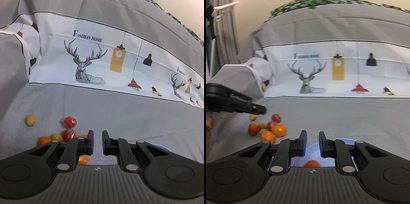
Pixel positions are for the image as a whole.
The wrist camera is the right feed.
[request] What depth would a depth sensor at the camera report for the orange located at (311, 163)? Answer in cm. Reply in plain English.
[reply] From the lens, the orange located at (311, 163) is about 21.9 centimeters away.
[request] I'd like the distance from the camera to the surface at (354, 42). Answer in cm. Reply in plain English.
[reply] The camera is separated from the surface at (354, 42) by 50.4 centimeters.
[request] Would the blue plate located at (311, 152) be farther from the viewpoint than the surface at (360, 30)? (Y/N)
[reply] N
